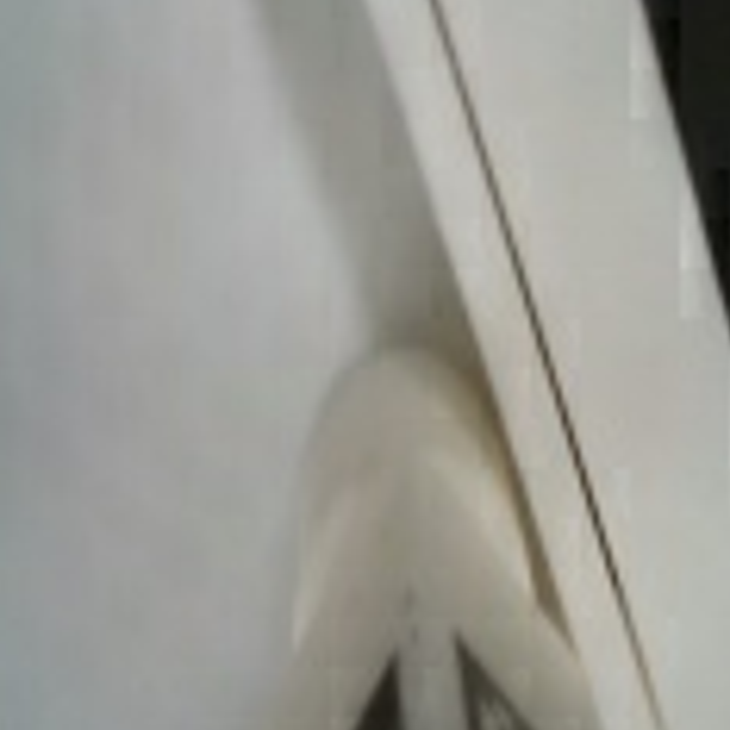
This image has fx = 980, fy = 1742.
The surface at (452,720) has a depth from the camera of 87mm.
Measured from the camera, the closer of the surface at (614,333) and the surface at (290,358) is the surface at (614,333).
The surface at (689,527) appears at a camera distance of 131mm.
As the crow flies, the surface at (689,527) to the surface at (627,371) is 16mm.
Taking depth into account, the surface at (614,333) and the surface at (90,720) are 93mm apart.
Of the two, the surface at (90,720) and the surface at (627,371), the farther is the surface at (90,720).
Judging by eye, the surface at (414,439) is 130mm from the camera.
